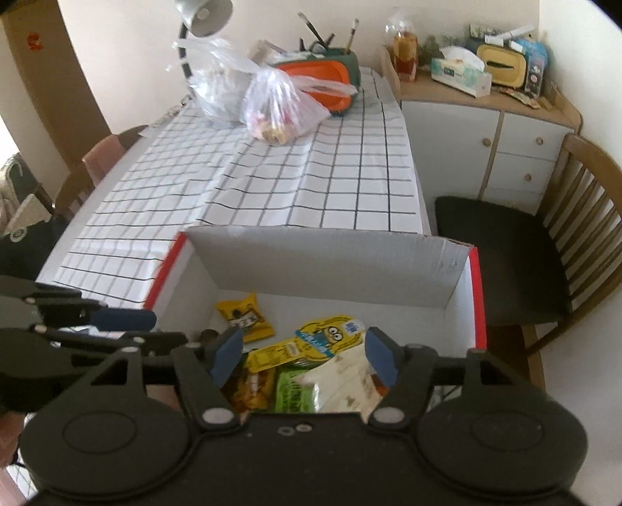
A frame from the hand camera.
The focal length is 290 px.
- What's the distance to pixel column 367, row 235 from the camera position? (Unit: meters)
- 0.233 meters.
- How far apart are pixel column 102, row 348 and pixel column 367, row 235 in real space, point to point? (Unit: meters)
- 0.205 meters.
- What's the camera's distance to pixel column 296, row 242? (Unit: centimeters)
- 25.9 centimeters.
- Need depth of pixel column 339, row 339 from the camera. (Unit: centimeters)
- 27.3 centimeters.
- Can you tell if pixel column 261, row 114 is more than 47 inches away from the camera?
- No.
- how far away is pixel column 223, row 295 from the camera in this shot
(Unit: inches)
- 13.7 inches.
